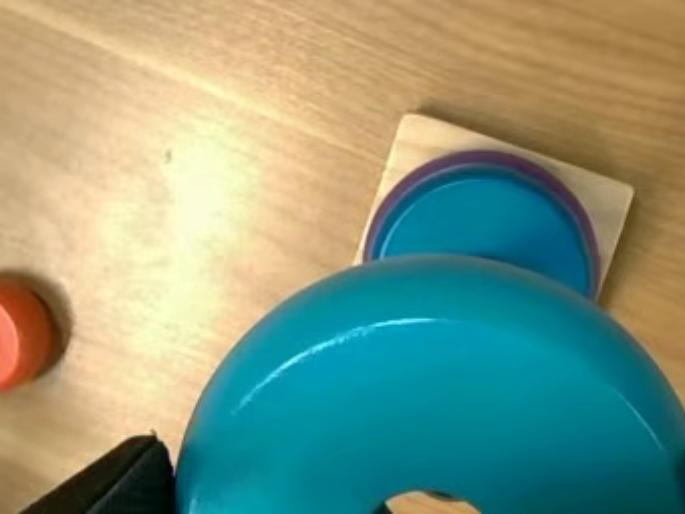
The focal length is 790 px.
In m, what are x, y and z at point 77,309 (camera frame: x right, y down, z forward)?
(-0.102, 0.020, 0.320)

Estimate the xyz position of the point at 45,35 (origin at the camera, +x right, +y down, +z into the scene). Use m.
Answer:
(-0.112, -0.084, 0.304)

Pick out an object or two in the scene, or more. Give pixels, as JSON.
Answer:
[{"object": "light blue ring", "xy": [440, 375]}]

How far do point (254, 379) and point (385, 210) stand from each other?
0.162 metres

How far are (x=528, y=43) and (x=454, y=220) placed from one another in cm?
8.6

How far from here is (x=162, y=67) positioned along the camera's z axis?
11.72 inches

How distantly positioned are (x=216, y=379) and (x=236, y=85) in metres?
0.216

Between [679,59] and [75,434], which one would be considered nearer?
[679,59]

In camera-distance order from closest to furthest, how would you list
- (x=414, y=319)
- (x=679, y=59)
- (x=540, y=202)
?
(x=414, y=319) → (x=540, y=202) → (x=679, y=59)

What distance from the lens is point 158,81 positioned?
0.980 feet

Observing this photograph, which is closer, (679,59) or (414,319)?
(414,319)

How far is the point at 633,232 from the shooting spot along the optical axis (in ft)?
0.905

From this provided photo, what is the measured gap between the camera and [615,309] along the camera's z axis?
11.10 inches

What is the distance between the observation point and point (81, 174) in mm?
310

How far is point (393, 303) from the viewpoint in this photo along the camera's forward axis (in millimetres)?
85

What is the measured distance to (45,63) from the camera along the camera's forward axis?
1.003ft

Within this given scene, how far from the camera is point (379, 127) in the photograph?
287mm

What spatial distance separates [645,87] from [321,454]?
0.741 feet
